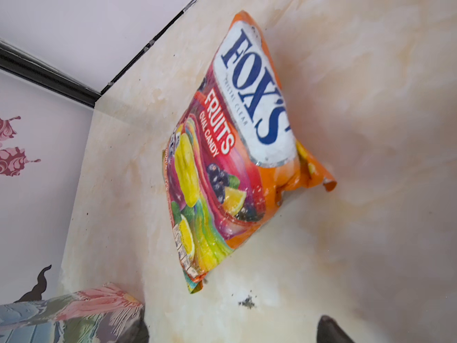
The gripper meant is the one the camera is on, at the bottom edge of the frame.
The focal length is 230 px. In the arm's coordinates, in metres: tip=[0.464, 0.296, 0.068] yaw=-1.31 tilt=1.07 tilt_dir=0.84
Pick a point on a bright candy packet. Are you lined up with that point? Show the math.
Bright candy packet: pixel (237, 158)
Going straight down, the gripper lands at: (291, 319)
Gap right in the picture ≈ 0.002 m
Gap up in the picture ≈ 0.076 m
Picture right, in the arm's axes = (cos(yaw), sin(yaw)) = (cos(-1.31), sin(-1.31)) = (0.258, -0.966)
Picture up, in the arm's axes = (-sin(yaw), cos(yaw)) = (0.966, 0.258)
Move = gap right × picture right + gap up × picture up = 0.002 × (0.258, -0.966) + 0.076 × (0.966, 0.258) = (0.074, 0.018) m
Target = tip + move = (0.464, 0.296) + (0.074, 0.018) = (0.538, 0.314) m
Length of the move = √(0.074² + 0.018²) = 0.076 m
Lined up (within 0.02 m)? 0.076 ≥ 0.02, so no
